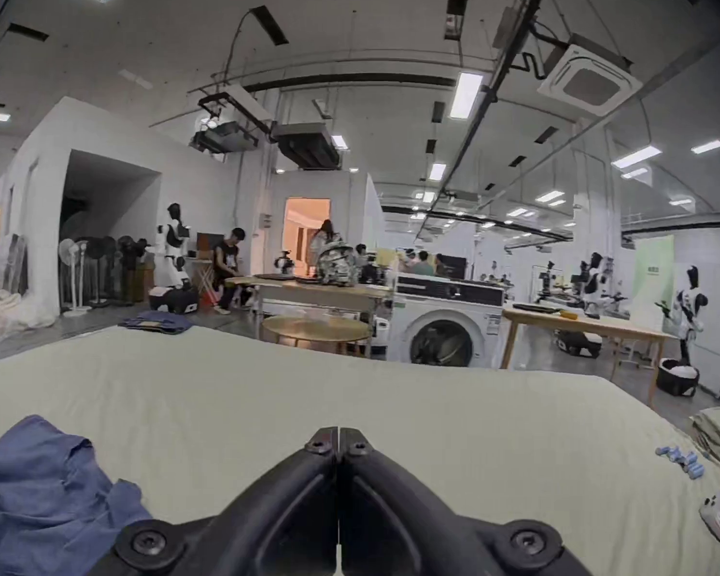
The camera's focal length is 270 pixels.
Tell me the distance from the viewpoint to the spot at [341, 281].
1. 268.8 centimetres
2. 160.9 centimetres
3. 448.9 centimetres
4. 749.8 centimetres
2
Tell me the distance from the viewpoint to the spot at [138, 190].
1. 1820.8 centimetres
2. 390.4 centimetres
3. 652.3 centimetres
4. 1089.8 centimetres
2
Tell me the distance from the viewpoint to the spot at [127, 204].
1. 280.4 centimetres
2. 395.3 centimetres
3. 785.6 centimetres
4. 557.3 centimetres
2
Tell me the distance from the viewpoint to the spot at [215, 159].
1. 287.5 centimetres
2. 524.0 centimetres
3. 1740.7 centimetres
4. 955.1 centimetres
2
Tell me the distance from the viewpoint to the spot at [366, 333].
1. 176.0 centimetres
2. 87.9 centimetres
1
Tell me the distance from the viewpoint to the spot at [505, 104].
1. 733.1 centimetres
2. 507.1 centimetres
2
